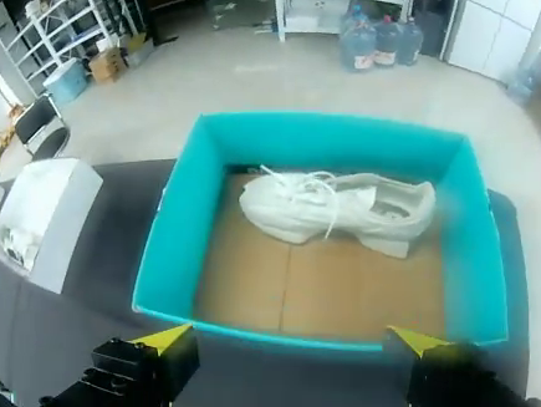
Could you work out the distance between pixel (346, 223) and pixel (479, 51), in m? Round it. 2.78m.
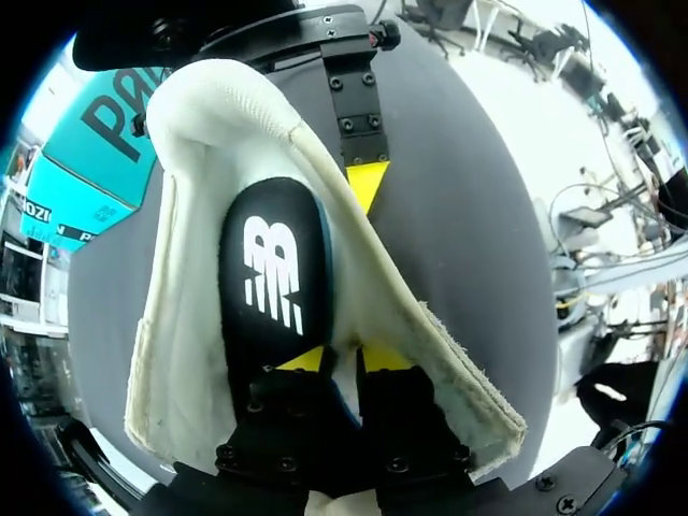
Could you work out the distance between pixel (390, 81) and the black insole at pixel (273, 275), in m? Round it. 0.23m.
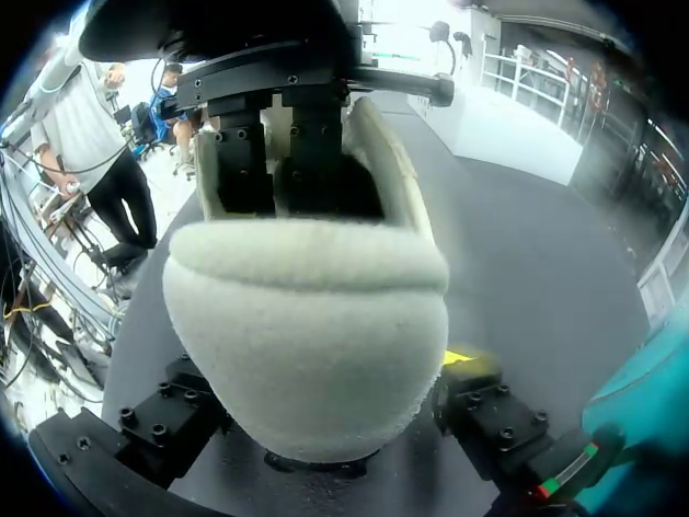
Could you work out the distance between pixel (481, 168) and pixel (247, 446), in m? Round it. 0.40m.
